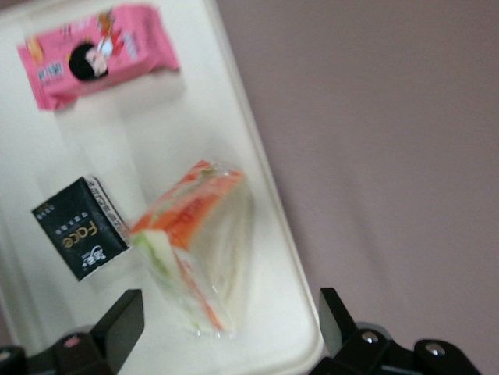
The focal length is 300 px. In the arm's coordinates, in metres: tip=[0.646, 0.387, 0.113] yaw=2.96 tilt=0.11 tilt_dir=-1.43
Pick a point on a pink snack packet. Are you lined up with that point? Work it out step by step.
Pink snack packet: pixel (97, 55)
Spot straight below the gripper: (247, 244)
Offset right in the image ≈ -0.113 m
Offset up in the image ≈ 0.158 m
Image right, in the arm's axes = (cos(yaw), sin(yaw)) = (cos(2.96), sin(2.96)) = (-0.984, 0.181)
Image up, in the arm's axes = (-sin(yaw), cos(yaw)) = (-0.181, -0.984)
Move = offset right × image right + offset up × image up = -0.113 × (-0.984, 0.181) + 0.158 × (-0.181, -0.984) = (0.083, -0.176) m
New position = tip + move = (0.646, 0.387) + (0.083, -0.176) = (0.729, 0.211) m
Distance to move = √(0.083² + (-0.176)²) = 0.195 m
Lined up (within 0.02 m)? 0.195 ≥ 0.02, so no
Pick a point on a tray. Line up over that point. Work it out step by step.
Tray: pixel (264, 234)
Spot straight below the gripper: (247, 244)
Offset right in the image ≈ 0.015 m
Offset up in the image ≈ 0.009 m
Image right, in the arm's axes = (cos(yaw), sin(yaw)) = (cos(2.96), sin(2.96)) = (-0.984, 0.181)
Image up, in the arm's axes = (-sin(yaw), cos(yaw)) = (-0.181, -0.984)
Move = offset right × image right + offset up × image up = 0.015 × (-0.984, 0.181) + 0.009 × (-0.181, -0.984) = (-0.016, -0.006) m
New position = tip + move = (0.646, 0.387) + (-0.016, -0.006) = (0.630, 0.381) m
Distance to move = √((-0.016)² + (-0.006)²) = 0.017 m
Lined up already (within 0.02 m)? 0.017 < 0.02, so yes
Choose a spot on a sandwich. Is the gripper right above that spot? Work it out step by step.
Sandwich: pixel (199, 249)
Spot straight below the gripper: (247, 244)
Offset right in the image ≈ -0.024 m
Offset up in the image ≈ 0.016 m
Image right, in the arm's axes = (cos(yaw), sin(yaw)) = (cos(2.96), sin(2.96)) = (-0.984, 0.181)
Image up, in the arm's axes = (-sin(yaw), cos(yaw)) = (-0.181, -0.984)
Move = offset right × image right + offset up × image up = -0.024 × (-0.984, 0.181) + 0.016 × (-0.181, -0.984) = (0.021, -0.020) m
New position = tip + move = (0.646, 0.387) + (0.021, -0.020) = (0.667, 0.367) m
Distance to move = √(0.021² + (-0.020)²) = 0.029 m
Lined up (within 0.02 m)? 0.029 ≥ 0.02, so no
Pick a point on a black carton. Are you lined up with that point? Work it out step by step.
Black carton: pixel (78, 228)
Spot straight below the gripper: (247, 244)
Offset right in the image ≈ -0.139 m
Offset up in the image ≈ 0.020 m
Image right, in the arm's axes = (cos(yaw), sin(yaw)) = (cos(2.96), sin(2.96)) = (-0.984, 0.181)
Image up, in the arm's axes = (-sin(yaw), cos(yaw)) = (-0.181, -0.984)
Move = offset right × image right + offset up × image up = -0.139 × (-0.984, 0.181) + 0.020 × (-0.181, -0.984) = (0.133, -0.045) m
New position = tip + move = (0.646, 0.387) + (0.133, -0.045) = (0.779, 0.342) m
Distance to move = √(0.133² + (-0.045)²) = 0.140 m
Lined up (within 0.02 m)? 0.140 ≥ 0.02, so no
